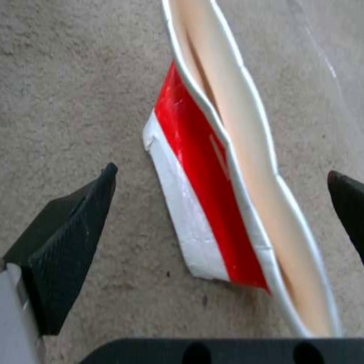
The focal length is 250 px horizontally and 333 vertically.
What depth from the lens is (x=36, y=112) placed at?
0.525 ft

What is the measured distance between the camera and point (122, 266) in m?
0.14

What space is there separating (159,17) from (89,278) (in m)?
0.18

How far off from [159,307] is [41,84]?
0.13 metres

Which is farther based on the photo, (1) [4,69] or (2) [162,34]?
(2) [162,34]

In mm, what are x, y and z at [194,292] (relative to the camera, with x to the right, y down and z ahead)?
(7, 49, 147)

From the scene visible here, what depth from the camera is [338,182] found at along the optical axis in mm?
103

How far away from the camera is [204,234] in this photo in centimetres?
14.7

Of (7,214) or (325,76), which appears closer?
(7,214)

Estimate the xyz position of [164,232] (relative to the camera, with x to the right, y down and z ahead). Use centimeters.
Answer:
(-1.0, 2.4, 15.7)

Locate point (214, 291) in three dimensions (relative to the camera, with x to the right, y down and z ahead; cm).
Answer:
(2.1, 5.0, 15.1)

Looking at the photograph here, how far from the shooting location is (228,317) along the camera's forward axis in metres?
0.15

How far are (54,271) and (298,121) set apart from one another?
9.97 inches

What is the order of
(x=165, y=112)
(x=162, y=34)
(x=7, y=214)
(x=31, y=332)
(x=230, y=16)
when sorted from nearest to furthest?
(x=31, y=332) < (x=7, y=214) < (x=165, y=112) < (x=162, y=34) < (x=230, y=16)

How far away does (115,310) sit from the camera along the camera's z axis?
13.2 cm

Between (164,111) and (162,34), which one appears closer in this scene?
(164,111)

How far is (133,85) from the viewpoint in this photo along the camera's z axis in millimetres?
194

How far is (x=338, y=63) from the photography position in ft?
1.12

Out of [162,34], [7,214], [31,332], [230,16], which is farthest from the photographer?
[230,16]

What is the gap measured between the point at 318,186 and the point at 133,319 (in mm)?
194

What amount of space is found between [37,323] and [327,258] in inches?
8.23

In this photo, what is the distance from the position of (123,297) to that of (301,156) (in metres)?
0.20

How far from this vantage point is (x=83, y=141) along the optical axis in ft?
0.54
